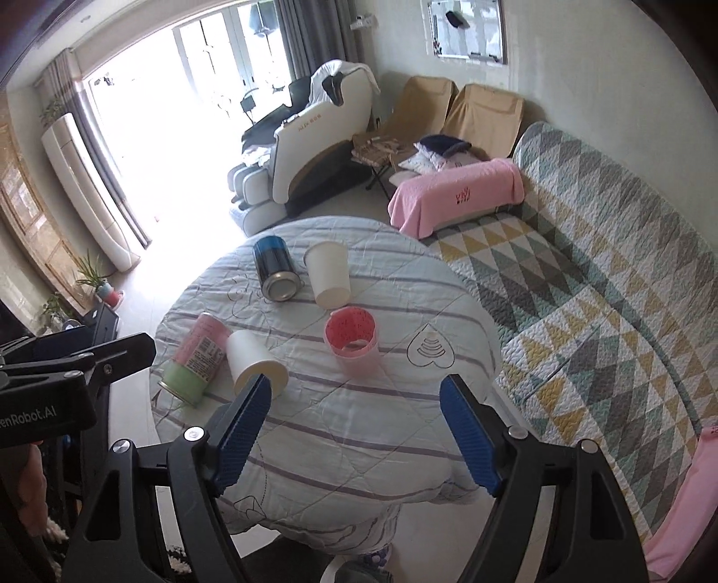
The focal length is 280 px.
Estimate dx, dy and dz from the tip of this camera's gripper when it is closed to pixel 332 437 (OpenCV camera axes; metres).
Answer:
(-0.027, 0.119, 0.175)

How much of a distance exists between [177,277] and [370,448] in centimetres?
205.5

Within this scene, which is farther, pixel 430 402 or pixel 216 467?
pixel 430 402

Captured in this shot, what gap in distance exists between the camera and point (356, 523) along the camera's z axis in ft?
0.856

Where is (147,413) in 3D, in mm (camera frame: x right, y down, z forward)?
(-1109, 572, 1101)

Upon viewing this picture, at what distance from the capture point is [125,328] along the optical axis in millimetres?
1546

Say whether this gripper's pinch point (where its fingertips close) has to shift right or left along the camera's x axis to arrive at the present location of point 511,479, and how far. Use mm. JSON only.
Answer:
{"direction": "right", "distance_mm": 42}

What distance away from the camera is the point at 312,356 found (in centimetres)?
37.9

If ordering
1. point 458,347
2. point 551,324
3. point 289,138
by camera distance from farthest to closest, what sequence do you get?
point 289,138
point 551,324
point 458,347

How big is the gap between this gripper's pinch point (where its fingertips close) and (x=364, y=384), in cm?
22.1

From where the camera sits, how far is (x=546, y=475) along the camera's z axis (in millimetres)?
59

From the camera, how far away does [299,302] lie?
0.448 m

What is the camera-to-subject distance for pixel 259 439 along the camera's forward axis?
1.020 ft

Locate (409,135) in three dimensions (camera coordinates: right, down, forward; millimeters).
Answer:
(396, -1243, 1702)

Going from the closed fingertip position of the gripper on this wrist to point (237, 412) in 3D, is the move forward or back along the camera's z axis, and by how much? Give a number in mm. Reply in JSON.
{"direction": "back", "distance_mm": 43}

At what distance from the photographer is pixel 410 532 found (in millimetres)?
679

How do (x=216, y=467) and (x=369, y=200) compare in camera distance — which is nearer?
(x=216, y=467)

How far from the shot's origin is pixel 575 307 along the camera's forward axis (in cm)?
73.4

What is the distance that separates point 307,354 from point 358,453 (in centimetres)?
15.5

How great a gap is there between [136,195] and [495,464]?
11.126 ft

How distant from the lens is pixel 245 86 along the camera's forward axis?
188.2cm

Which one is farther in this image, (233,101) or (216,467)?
(233,101)

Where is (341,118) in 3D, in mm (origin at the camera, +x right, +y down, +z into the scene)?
(-91, -1324, 1617)

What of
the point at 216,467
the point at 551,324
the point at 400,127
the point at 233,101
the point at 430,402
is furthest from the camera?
the point at 233,101

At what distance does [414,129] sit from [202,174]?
2.168m

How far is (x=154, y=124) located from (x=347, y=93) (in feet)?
6.442

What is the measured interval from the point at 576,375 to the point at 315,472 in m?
0.735
